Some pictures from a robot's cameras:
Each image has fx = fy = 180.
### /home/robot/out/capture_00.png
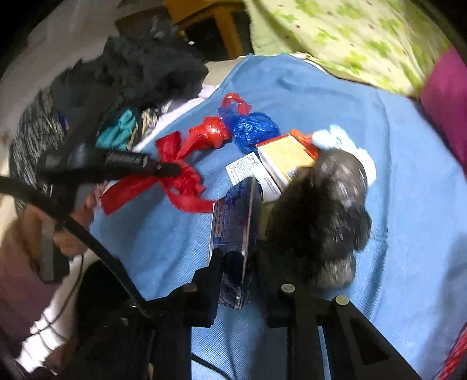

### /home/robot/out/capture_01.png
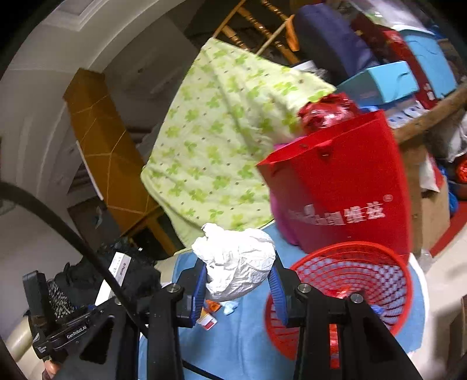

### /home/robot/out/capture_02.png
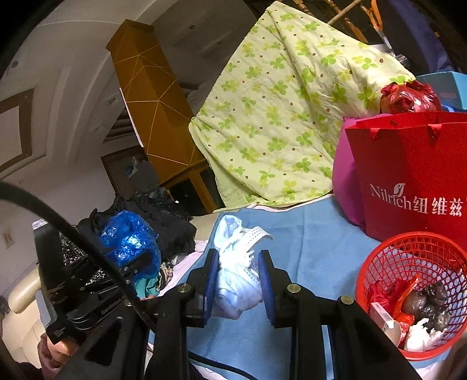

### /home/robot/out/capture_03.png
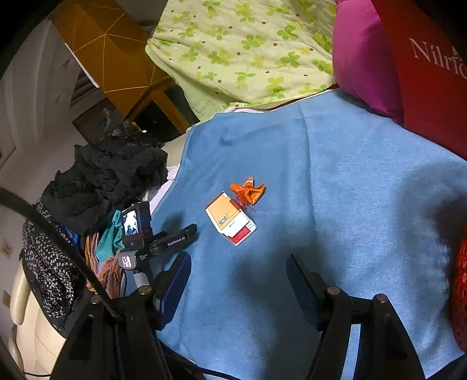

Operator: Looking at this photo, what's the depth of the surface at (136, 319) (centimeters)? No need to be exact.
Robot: 5
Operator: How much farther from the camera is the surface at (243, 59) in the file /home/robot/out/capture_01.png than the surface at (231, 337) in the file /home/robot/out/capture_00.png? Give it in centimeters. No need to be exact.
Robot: 70
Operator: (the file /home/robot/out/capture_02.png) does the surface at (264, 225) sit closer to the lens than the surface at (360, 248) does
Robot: No
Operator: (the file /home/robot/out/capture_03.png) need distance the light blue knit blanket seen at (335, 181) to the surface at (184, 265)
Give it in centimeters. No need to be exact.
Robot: 24
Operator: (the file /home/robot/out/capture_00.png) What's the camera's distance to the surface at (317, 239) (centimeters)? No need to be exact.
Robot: 12
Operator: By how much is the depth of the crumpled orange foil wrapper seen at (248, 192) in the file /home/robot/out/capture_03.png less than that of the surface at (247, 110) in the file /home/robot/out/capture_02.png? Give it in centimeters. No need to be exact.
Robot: 80
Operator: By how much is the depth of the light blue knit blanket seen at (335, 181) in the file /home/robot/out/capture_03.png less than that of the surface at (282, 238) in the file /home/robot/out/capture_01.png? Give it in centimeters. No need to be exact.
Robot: 50
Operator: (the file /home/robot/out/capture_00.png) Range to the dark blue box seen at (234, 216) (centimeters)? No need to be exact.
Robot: 13
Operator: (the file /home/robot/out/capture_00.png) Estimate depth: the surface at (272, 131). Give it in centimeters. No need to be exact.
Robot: 24
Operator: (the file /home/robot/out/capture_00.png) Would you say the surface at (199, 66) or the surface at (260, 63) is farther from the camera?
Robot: surface at (199, 66)
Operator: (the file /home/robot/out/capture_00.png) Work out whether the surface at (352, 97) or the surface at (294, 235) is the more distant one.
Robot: surface at (352, 97)
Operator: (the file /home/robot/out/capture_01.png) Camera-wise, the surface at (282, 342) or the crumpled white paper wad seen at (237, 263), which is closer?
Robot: crumpled white paper wad seen at (237, 263)
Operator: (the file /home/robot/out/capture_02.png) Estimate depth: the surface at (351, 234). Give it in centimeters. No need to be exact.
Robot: 49
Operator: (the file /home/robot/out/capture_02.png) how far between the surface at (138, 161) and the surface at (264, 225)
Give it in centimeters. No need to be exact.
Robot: 442
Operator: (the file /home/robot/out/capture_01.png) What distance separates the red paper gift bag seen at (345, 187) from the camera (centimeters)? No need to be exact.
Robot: 26
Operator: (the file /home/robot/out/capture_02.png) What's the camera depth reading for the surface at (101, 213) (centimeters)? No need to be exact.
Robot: 95
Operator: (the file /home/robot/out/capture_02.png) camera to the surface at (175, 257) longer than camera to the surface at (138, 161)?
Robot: No
